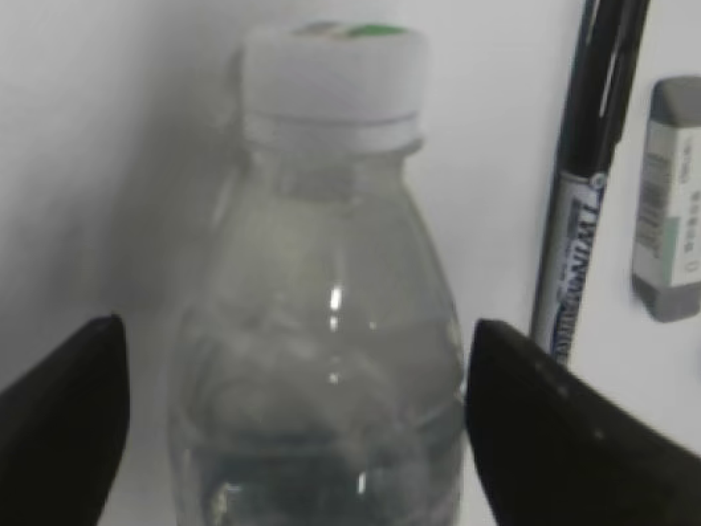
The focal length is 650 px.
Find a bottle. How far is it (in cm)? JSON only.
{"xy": [317, 371], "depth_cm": 15.2}
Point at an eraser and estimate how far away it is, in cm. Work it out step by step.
Position in the image: (668, 272)
Endpoints: (668, 78), (668, 321)
Span in pixels = 321 - 78 = 243 px
Physical span ≈ 6.5 cm
Distance = focal length * physical span / span in pixels = 650 * 6.5 / 243 = 17.4 cm
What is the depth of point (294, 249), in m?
0.152
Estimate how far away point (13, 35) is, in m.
0.124
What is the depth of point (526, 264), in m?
0.173
